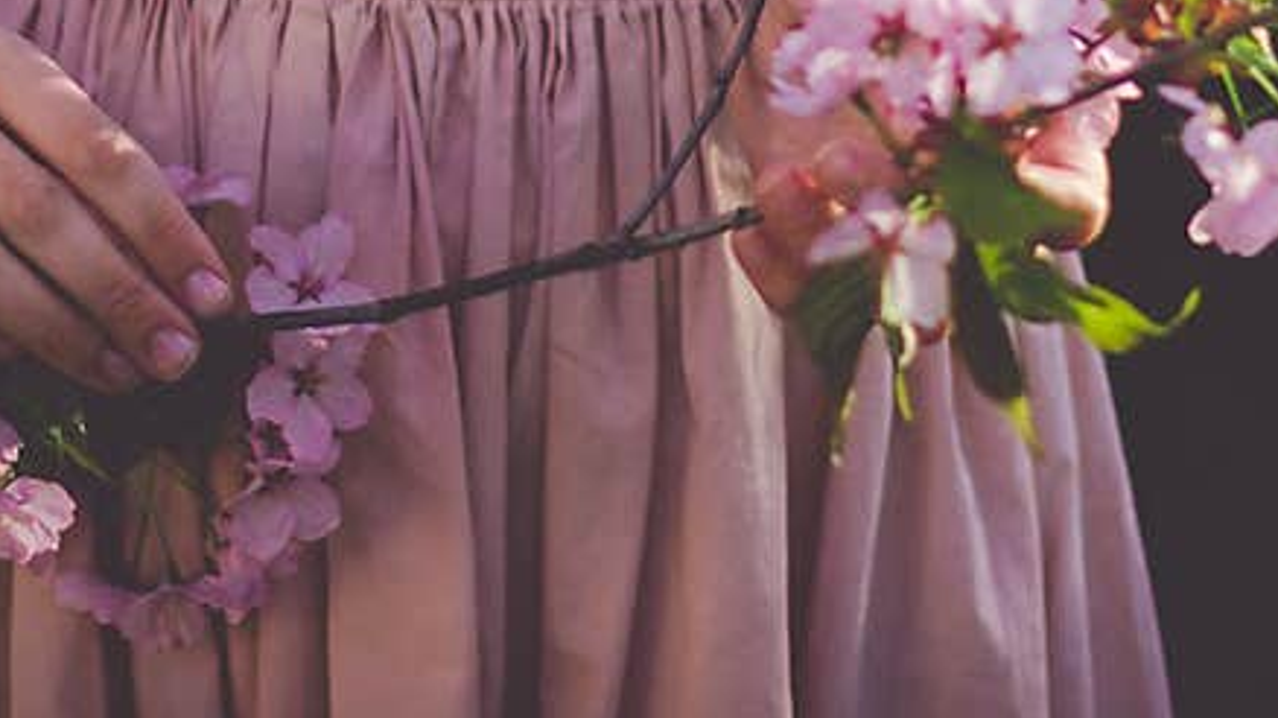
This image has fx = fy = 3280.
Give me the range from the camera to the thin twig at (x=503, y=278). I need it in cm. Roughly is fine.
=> 96
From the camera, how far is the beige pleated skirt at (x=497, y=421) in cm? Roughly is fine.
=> 108
